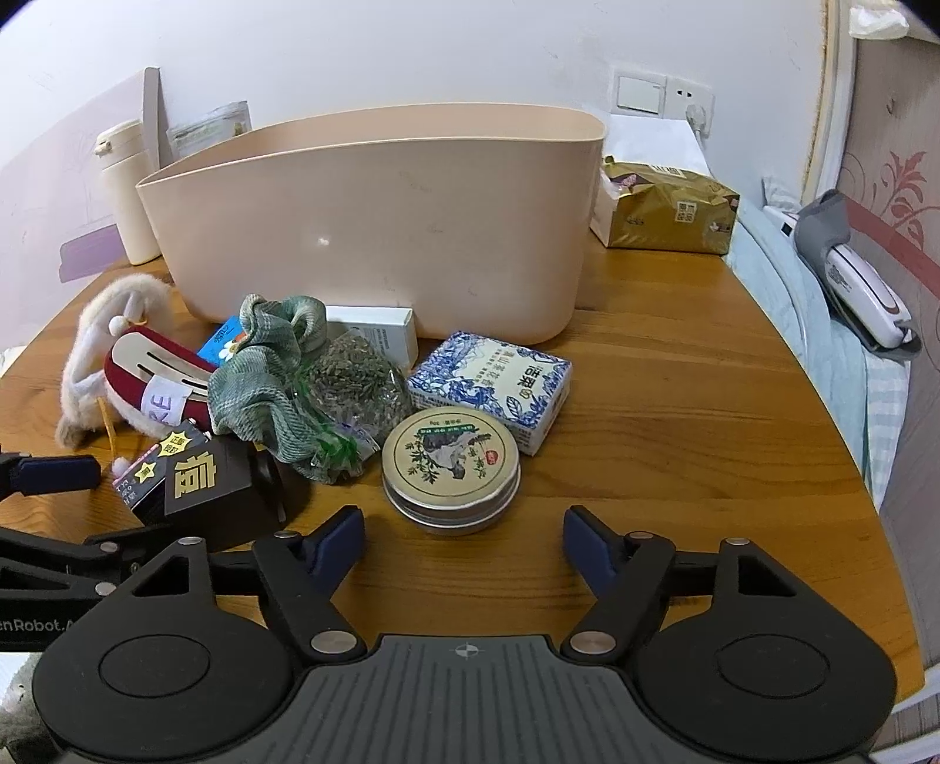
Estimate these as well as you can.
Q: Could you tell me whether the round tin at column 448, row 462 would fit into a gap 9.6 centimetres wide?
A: yes
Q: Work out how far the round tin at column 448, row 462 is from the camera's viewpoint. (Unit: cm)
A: 16.2
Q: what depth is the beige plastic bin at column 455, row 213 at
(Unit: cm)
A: 17.7
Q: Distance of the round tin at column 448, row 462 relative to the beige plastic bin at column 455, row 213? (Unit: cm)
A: 10.6
